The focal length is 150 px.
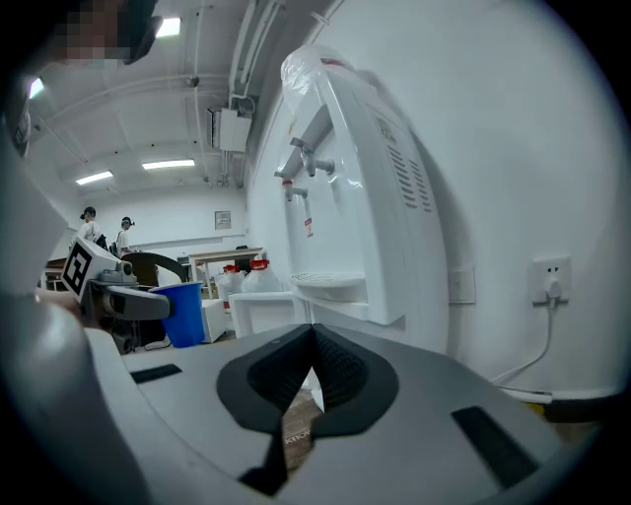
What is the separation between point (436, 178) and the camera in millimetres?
291

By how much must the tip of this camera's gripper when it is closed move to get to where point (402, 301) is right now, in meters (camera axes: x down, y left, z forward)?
(0.015, -0.121, 0.063)

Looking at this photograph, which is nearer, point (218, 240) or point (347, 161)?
point (347, 161)

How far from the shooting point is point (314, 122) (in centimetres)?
23.3

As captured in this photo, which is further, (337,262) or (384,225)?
(337,262)

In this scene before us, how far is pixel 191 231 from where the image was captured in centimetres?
345.3

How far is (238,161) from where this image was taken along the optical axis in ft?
10.77

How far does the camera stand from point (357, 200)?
17.3 cm

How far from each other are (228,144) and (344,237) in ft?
11.13

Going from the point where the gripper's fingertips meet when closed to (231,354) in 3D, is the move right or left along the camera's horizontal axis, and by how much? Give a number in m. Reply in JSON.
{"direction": "left", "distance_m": 0.033}

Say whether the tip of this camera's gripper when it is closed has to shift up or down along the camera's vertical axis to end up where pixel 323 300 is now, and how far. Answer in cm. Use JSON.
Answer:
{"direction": "down", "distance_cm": 3.7}

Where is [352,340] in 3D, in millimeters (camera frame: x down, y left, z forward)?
(55, -23, 80)

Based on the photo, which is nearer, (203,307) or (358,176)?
(358,176)

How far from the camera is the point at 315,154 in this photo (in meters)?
0.29

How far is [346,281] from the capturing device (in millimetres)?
187

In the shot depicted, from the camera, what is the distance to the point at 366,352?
0.212 ft

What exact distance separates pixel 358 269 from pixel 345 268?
0.111 feet

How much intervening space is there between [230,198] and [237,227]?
0.92 metres

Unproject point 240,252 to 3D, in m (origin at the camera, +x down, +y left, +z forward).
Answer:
(0.058, 1.062, 1.981)

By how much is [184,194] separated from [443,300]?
5374mm

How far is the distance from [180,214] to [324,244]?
4.95 m

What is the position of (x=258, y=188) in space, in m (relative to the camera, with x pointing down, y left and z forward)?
(-1.012, 0.943, 2.316)

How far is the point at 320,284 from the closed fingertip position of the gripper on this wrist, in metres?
0.11

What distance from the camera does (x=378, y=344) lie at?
7.3 cm

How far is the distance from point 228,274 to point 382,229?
4.227 ft

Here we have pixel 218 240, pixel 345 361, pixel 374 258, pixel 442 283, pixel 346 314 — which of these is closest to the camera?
pixel 345 361

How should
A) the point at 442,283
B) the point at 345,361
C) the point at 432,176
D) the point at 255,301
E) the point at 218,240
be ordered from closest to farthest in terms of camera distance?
the point at 345,361
the point at 442,283
the point at 432,176
the point at 255,301
the point at 218,240
